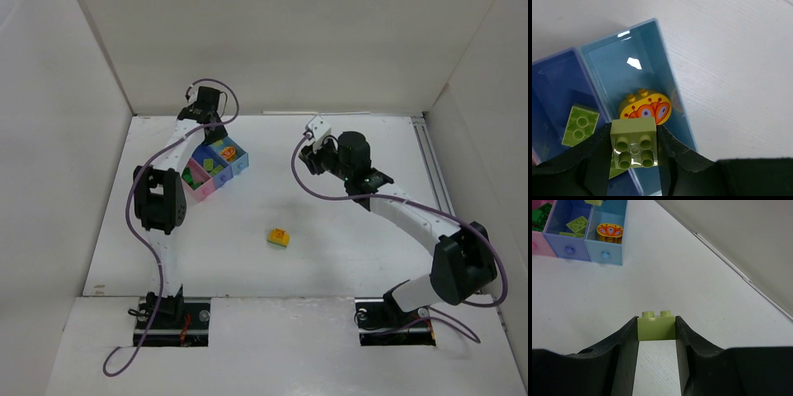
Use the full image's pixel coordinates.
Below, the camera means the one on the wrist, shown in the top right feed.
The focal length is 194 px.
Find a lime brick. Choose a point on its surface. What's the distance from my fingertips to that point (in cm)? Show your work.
Where the fingertips would meet: pixel (633, 128), depth: about 14.9 cm
Lime brick: pixel (634, 143), depth: about 13.2 cm
Forward = object depth - fingertip depth = 13.2 - 14.9 = -1.7 cm
Right of the fingertips: about 0.1 cm
Down from the fingertips: about 0.8 cm
Distance = sqrt(forward^2 + right^2 + down^2) = sqrt((-1.7)^2 + 0.1^2 + 0.8^2) = 1.9 cm
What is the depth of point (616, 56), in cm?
23.5
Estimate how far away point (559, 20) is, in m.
0.22
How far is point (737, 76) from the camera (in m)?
0.28
